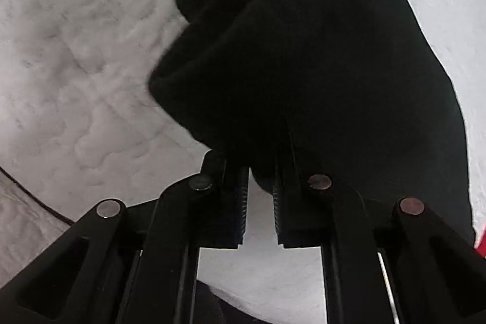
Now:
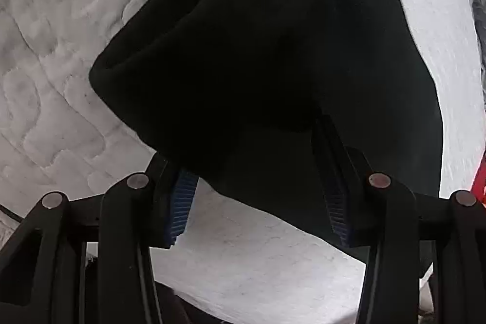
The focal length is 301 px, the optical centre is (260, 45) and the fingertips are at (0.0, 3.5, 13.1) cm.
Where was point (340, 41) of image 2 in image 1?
[356, 44]
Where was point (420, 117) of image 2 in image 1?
[439, 117]
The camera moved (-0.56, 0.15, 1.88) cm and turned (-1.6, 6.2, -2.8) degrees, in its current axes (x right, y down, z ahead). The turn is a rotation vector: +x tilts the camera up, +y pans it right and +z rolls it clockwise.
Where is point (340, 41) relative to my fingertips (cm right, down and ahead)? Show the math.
In image 1: (356, 44)
Lens distortion: too large to triangulate
Estimated depth ≈ 14.4 cm
Right of the camera = (x − centre x) × depth ÷ focal length = (340 − 260) × 14.4 ÷ 301 = 3.8 cm
Down from the camera = (y − centre y) × depth ÷ focal length = (41 − 45) × 14.4 ÷ 301 = -0.2 cm
Offset = (right, down, depth) − fingertips = (3.8, -0.2, 14.4) − (0.0, 3.5, 13.1) = (3.8, -3.7, 1.3) cm
Between the fingers? no
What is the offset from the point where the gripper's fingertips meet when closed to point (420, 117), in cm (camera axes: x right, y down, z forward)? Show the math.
In image 1: (439, 117)
Lens distortion: too large to triangulate
Estimated depth ≈ 22.4 cm
Right of the camera ≈ 13.6 cm
Down from the camera ≈ 6.1 cm
Offset = (right, down, depth) − fingertips = (13.6, 6.1, 22.4) − (0.0, 3.5, 13.1) = (13.6, 2.6, 9.3) cm
Between the fingers? no
